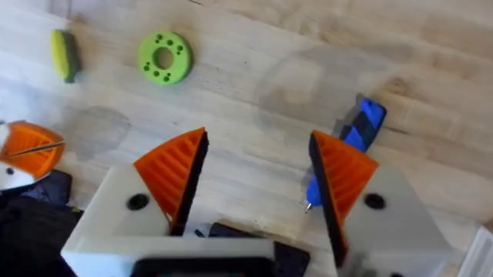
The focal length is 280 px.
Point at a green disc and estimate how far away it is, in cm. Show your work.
Pixel: (162, 39)
Endpoints: (164, 31), (164, 85)
Size in pixels = 85 - 31 = 54 px
Actual size ≈ 8.7 cm
Depth = focal length * actual size / size in pixels = 280 * 8.7 / 54 = 45.1 cm
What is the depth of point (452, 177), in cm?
48.5
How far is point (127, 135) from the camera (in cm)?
53.2
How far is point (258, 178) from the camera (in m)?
0.522
